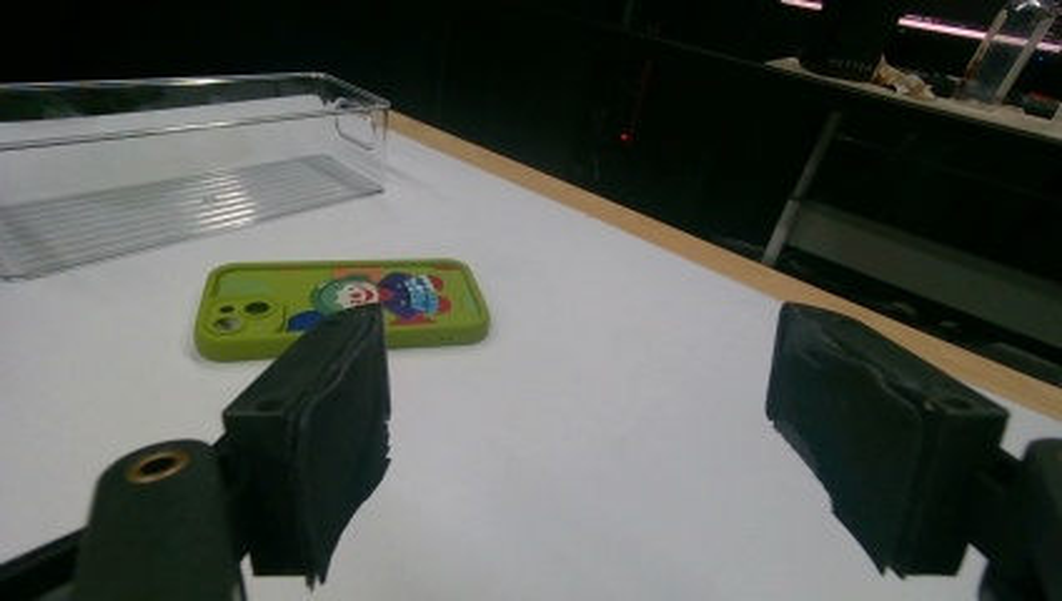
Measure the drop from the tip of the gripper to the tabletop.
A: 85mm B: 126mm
B
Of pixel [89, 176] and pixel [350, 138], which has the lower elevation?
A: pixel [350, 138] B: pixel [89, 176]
B
